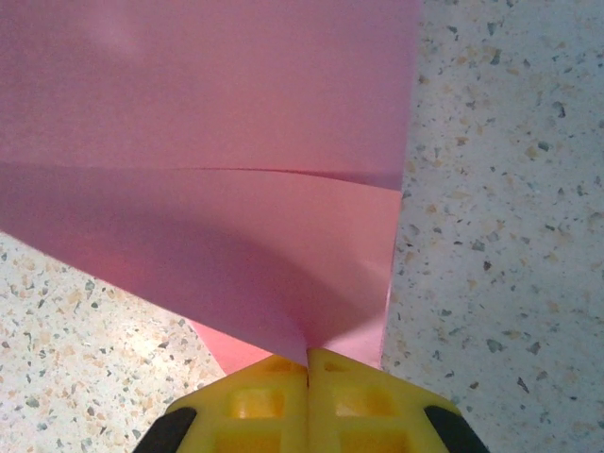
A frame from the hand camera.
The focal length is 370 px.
distance from camera to the paper at 209,189 - 4.1 inches
depth of point 157,89 - 4.3 inches
point 415,220 camera range - 4.0 inches
real distance the paper at 209,189 to point 214,272 - 0.9 inches
measured distance point 415,220 to point 157,89 - 3.3 inches
point 478,76 camera range - 4.0 inches
